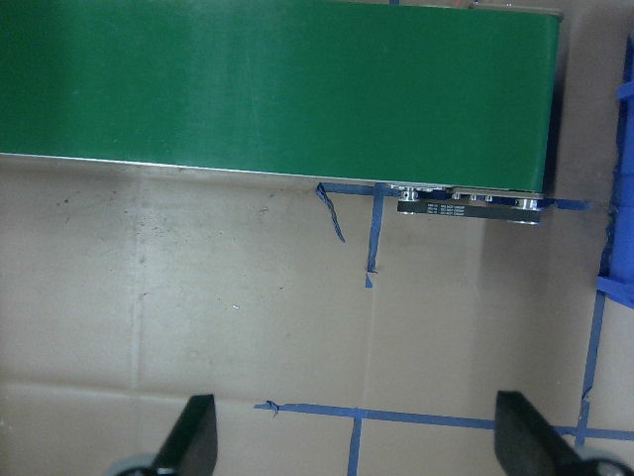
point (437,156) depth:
40.0 cm
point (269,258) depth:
48.7 cm
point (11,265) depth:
49.7 cm
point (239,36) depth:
39.8 cm
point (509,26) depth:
38.9 cm
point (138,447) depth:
51.1 cm
